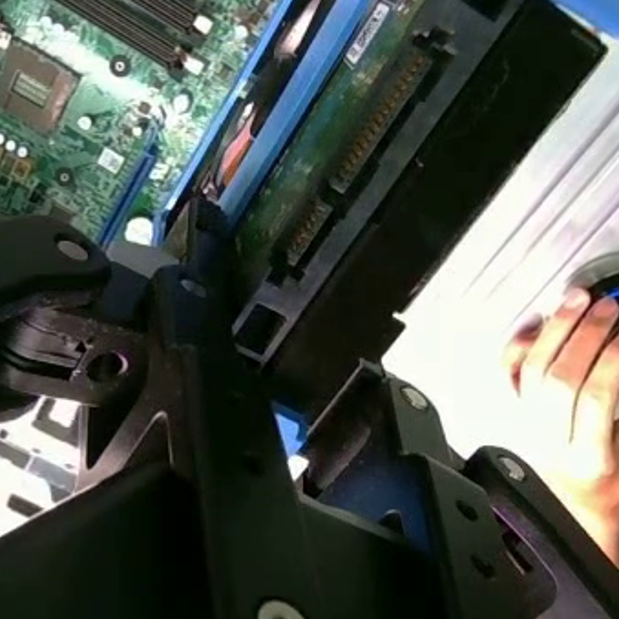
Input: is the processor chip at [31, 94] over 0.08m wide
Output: No
